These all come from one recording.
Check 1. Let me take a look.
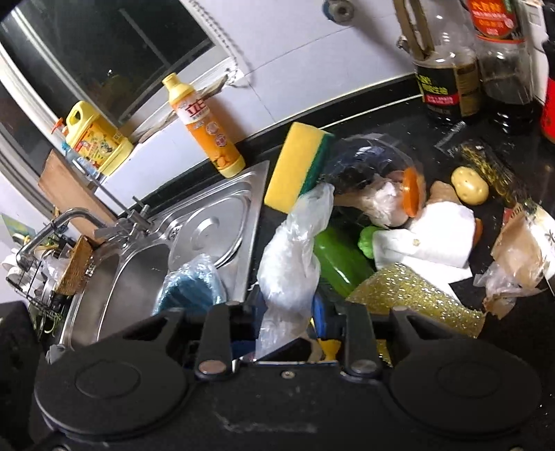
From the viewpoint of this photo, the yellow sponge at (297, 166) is 193 mm away.
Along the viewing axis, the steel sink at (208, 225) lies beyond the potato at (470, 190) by 277 mm.
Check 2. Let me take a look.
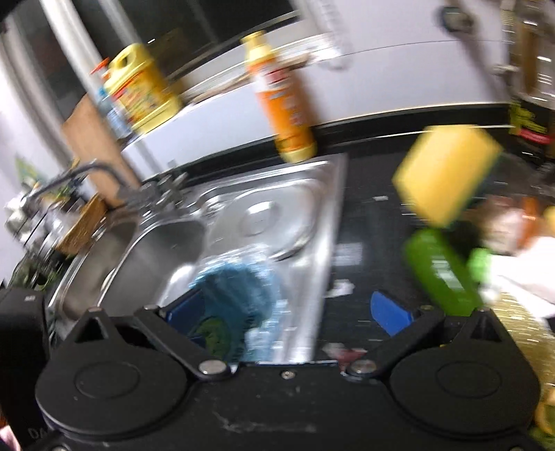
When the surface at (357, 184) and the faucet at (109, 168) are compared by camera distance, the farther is the faucet at (109, 168).
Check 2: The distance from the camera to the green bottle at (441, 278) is 190 mm.
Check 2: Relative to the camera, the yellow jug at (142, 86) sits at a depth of 473 mm.
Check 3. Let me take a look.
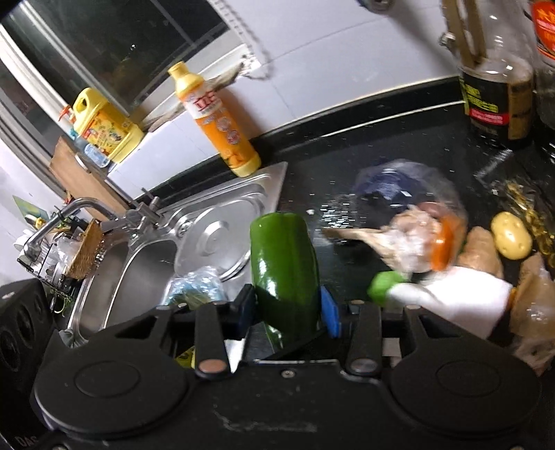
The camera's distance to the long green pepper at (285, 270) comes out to 142 mm.
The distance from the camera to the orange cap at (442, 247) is 165 mm.
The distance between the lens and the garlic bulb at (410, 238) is 182 mm.
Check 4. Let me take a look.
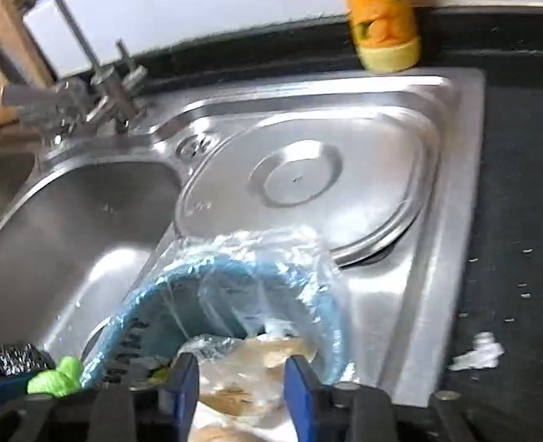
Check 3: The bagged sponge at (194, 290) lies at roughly 393 mm from the camera.
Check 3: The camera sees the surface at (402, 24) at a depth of 245 mm.
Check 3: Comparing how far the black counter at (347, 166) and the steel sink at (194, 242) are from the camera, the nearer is the black counter.
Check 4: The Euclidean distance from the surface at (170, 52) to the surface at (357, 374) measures 456 mm.
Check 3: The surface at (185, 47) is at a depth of 439 mm.
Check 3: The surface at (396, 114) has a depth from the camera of 360 mm.
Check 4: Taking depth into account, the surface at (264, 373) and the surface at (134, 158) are 324 mm apart.
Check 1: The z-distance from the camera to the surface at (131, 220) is 576 mm.
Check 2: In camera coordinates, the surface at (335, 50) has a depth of 343 mm.
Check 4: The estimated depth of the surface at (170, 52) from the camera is 538 mm.
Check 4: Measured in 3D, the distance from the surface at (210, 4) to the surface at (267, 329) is 365 mm.
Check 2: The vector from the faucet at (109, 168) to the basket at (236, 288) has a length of 457 mm.
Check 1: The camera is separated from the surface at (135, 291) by 526 mm.
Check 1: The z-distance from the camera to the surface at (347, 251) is 242 mm.
